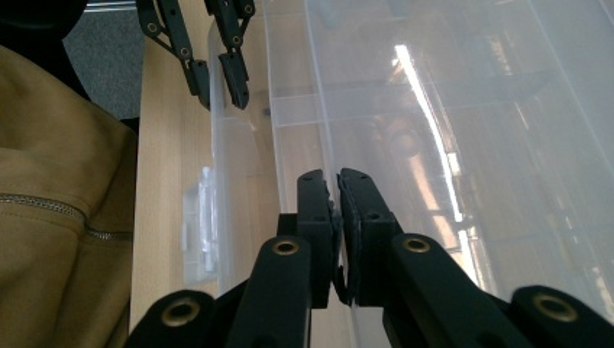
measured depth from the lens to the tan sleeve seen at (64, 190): 9 in.
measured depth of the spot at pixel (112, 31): 45 in.
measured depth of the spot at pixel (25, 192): 8 in.
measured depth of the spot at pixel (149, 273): 10 in.
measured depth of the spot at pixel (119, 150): 12 in.
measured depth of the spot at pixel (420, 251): 3 in.
